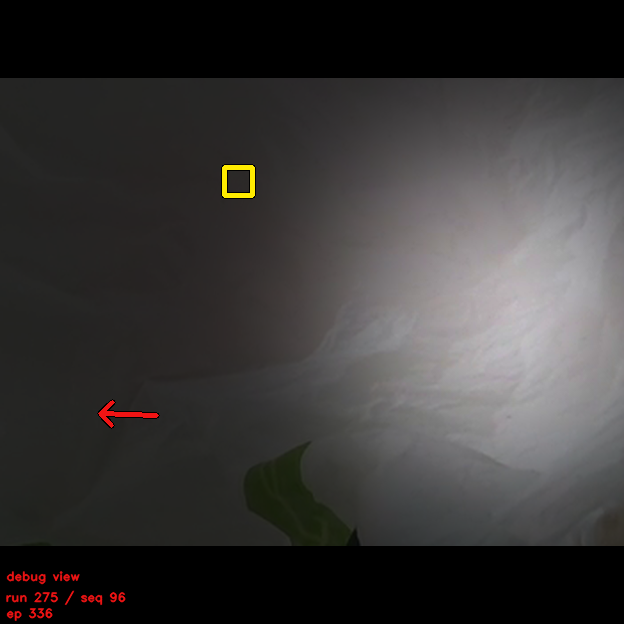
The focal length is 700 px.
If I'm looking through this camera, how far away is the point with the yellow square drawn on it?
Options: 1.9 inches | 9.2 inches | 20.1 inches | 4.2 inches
9.2 inches
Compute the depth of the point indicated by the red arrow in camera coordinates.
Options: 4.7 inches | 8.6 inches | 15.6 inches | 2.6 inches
8.6 inches
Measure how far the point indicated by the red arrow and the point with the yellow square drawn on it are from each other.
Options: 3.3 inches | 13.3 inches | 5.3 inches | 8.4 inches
3.3 inches
